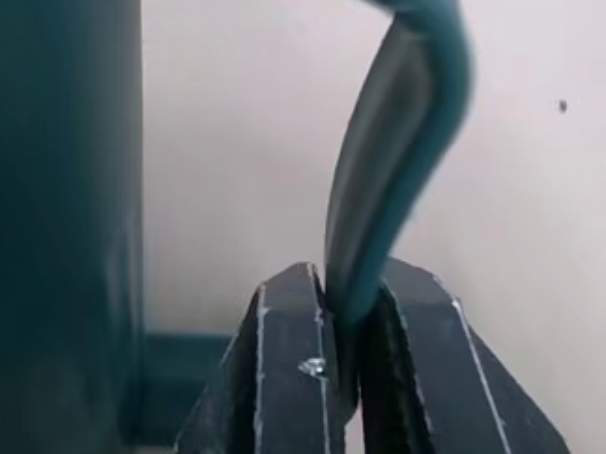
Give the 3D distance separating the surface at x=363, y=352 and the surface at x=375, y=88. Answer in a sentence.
A straight line from the surface at x=363, y=352 to the surface at x=375, y=88 would be 2.9 centimetres long.
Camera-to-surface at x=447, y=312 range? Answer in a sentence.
The surface at x=447, y=312 is at a depth of 7.7 centimetres.
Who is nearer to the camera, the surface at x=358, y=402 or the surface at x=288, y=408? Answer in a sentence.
Between the surface at x=358, y=402 and the surface at x=288, y=408, the one that comes first in depth is the surface at x=288, y=408.
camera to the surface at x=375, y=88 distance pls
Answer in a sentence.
From the lens, the surface at x=375, y=88 is about 7.3 centimetres away.
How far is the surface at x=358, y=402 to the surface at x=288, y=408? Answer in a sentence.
The surface at x=288, y=408 lies at a distance from the surface at x=358, y=402 of about 2.2 centimetres.
